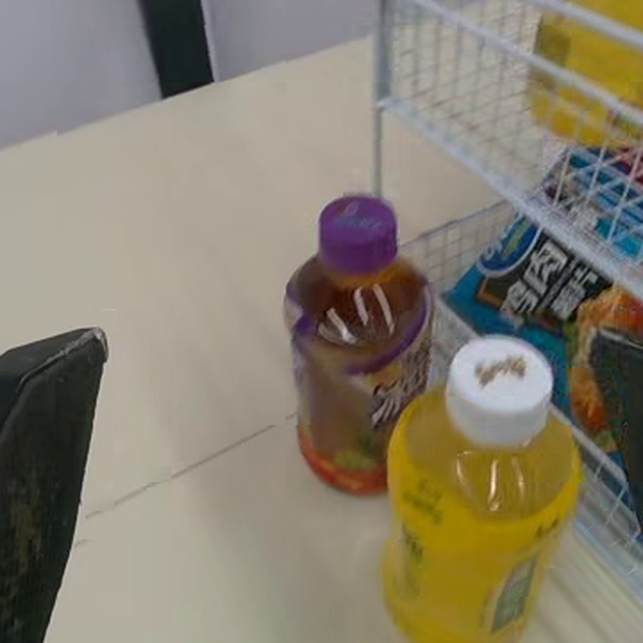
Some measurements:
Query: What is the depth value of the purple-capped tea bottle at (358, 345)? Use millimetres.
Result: 277 mm
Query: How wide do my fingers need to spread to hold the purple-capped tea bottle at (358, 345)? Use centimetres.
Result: 5.8 cm
